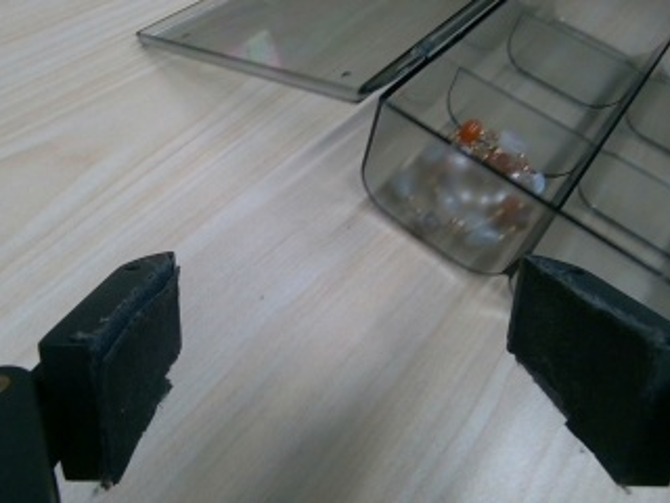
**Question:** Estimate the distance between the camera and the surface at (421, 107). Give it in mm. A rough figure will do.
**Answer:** 205

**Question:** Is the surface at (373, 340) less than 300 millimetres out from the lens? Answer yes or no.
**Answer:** Yes.

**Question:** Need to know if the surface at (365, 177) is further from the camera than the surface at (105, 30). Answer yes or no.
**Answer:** No.

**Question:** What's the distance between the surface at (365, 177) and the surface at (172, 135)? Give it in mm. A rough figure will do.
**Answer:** 79

